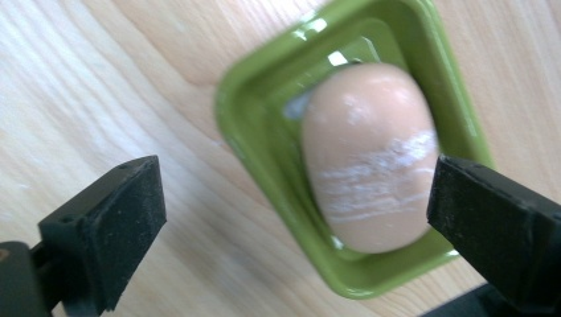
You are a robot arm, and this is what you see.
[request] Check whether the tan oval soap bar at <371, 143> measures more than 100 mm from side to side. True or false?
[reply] false
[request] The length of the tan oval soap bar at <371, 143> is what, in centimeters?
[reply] It's about 9.0 cm long.
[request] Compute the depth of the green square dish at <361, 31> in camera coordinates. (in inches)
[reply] Roughly 5.0 in.
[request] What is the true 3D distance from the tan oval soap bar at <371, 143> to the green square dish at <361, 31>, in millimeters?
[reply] They're about 51 mm apart.
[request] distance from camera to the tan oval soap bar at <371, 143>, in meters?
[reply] It's roughly 0.121 m from the lens.
